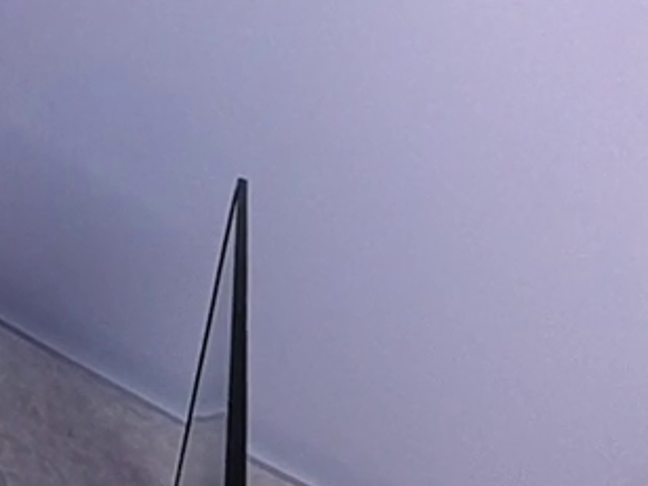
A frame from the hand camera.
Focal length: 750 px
the surface at x=85, y=352 camera distance = 711mm.
nearer item, the surface at x=152, y=415 vs the surface at x=205, y=36 = The surface at x=205, y=36.
the surface at x=571, y=365 depth (from camera) = 835mm.
depth reading for the surface at x=581, y=133 = 715mm.
the surface at x=152, y=415 → the surface at x=85, y=352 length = 93mm.
